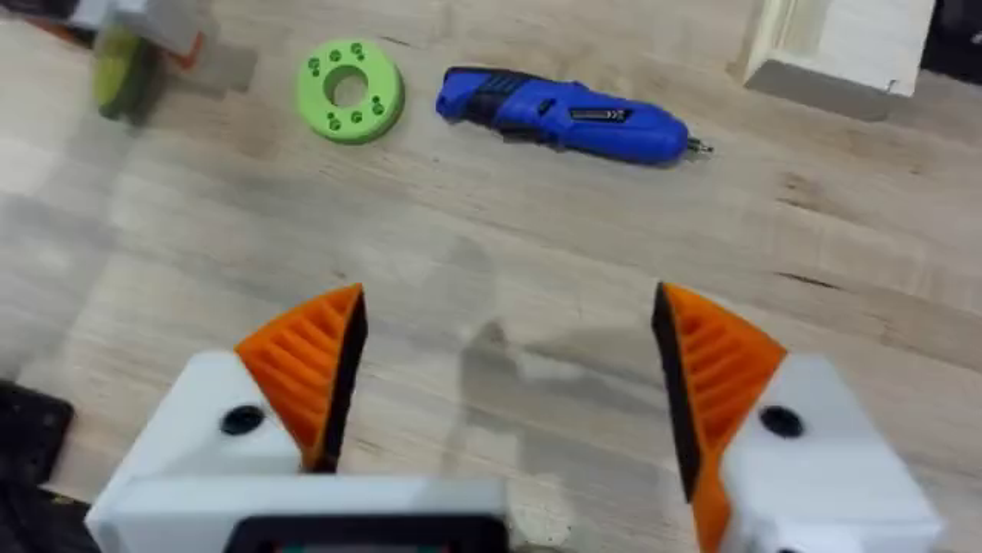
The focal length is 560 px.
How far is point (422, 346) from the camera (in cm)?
46.5
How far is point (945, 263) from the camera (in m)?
0.460
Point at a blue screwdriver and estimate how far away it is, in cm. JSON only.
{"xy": [540, 109], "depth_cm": 44.6}
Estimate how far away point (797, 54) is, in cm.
43.2
